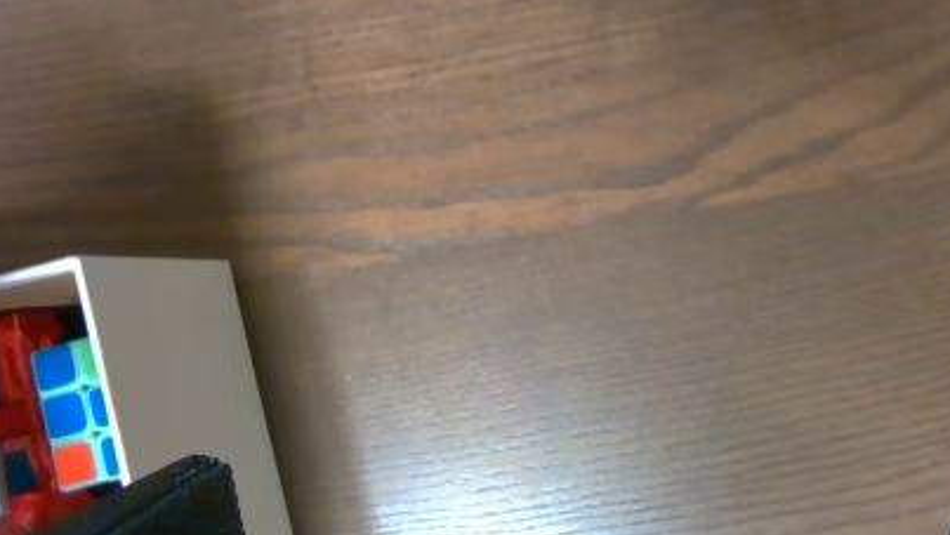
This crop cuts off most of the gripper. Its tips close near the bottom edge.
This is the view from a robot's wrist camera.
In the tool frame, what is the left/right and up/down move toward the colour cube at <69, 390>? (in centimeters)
Left by 20.3 cm and down by 10.2 cm
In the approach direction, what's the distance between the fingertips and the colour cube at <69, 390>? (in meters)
About 0.171 m
